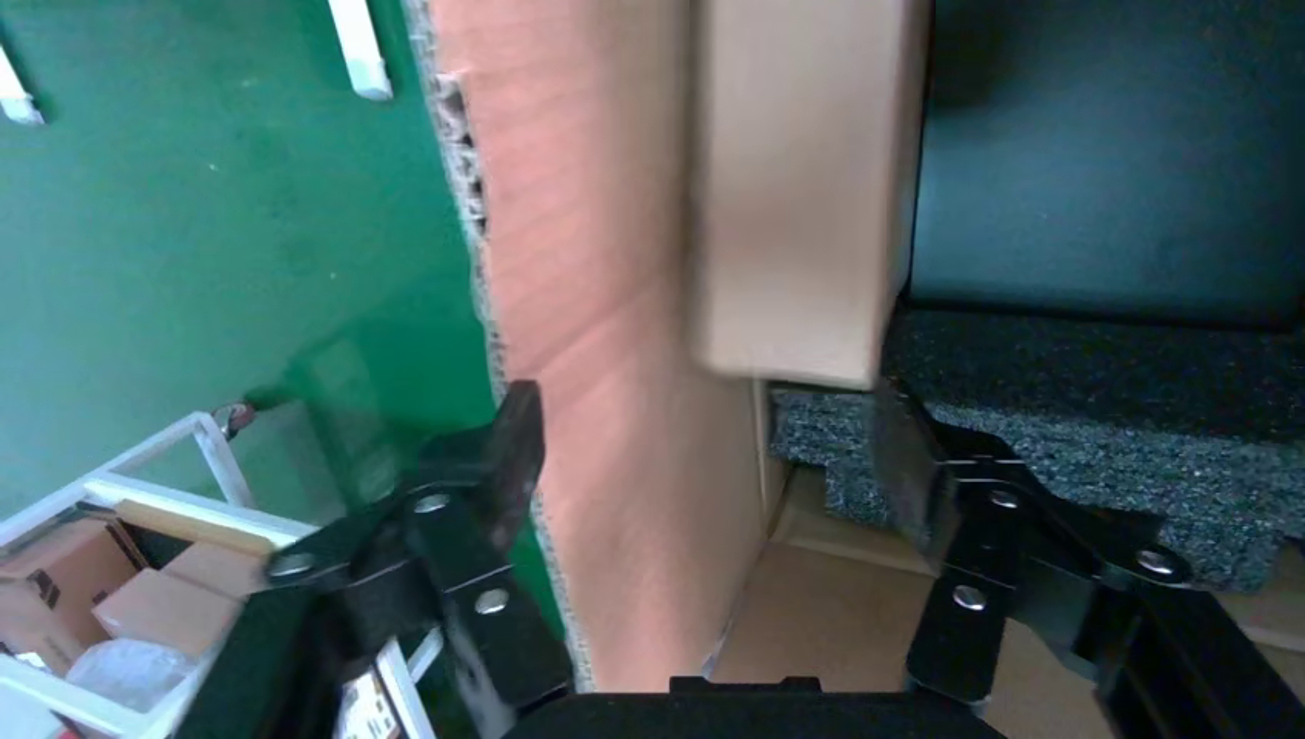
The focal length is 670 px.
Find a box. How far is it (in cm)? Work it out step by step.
Pixel: (160, 608)
Endpoints: (154, 643), (177, 579)
Span in pixels = √((177 − 154)² + (643 − 579)²) = 68 px
True span ≈ 10.2 cm
Depth = focal length × true span / span in pixels = 670 × 10.2 / 68 = 100.5 cm
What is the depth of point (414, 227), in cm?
104.4
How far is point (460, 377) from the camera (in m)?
1.228
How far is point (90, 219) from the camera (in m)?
1.367
